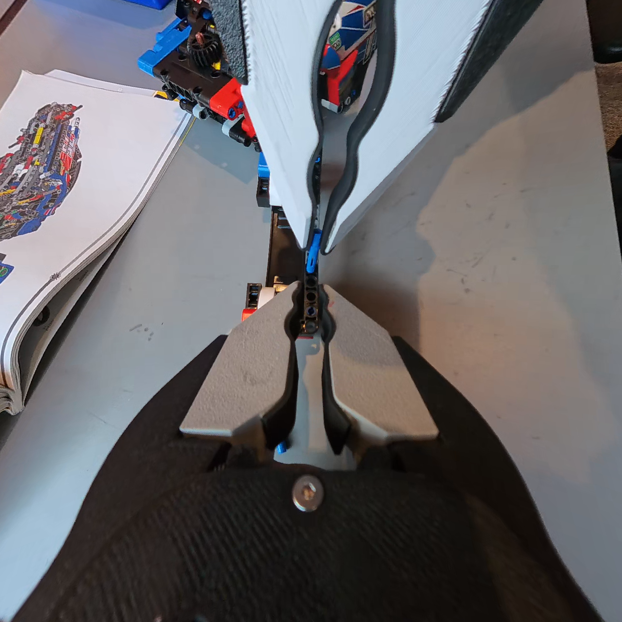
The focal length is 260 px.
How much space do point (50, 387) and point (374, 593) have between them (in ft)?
0.70

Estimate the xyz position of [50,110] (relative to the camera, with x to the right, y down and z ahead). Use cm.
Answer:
(-24.1, -18.5, 24.1)

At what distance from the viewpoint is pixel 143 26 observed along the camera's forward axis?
269 mm

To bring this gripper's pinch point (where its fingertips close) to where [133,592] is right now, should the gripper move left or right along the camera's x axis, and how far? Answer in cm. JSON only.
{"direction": "left", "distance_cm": 2.6}

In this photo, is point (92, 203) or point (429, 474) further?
point (92, 203)

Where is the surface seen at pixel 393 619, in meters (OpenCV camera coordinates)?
(0.012, 0.044, 0.037)

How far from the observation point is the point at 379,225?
17.4cm

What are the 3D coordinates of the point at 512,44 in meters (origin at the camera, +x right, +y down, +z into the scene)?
(0.159, -0.211, 0.206)

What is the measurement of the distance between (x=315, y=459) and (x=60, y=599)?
0.11 metres

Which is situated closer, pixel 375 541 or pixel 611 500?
pixel 375 541

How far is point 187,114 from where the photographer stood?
0.732 feet

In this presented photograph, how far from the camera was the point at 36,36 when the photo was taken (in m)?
0.28

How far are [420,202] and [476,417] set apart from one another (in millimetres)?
150

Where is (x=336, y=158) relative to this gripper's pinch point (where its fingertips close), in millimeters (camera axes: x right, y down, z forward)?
(19, -98, 41)

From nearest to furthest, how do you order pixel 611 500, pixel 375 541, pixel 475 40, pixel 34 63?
pixel 375 541
pixel 475 40
pixel 611 500
pixel 34 63

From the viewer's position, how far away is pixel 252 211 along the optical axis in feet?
0.62

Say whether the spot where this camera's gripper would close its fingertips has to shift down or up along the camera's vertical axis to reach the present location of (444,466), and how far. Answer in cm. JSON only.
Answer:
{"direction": "down", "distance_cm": 4.9}

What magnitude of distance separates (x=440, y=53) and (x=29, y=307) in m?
0.23

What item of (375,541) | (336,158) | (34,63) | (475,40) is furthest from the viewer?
(34,63)

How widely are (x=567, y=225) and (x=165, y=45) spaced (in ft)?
0.94

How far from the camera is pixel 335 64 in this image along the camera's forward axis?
0.579ft

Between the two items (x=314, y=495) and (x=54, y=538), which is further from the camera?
(x=54, y=538)

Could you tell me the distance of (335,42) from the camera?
17.3 cm

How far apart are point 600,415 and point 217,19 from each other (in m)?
0.22

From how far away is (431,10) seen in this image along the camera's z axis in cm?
6.4

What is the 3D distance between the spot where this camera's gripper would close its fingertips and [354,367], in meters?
0.08

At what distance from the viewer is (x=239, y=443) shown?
6.3 centimetres
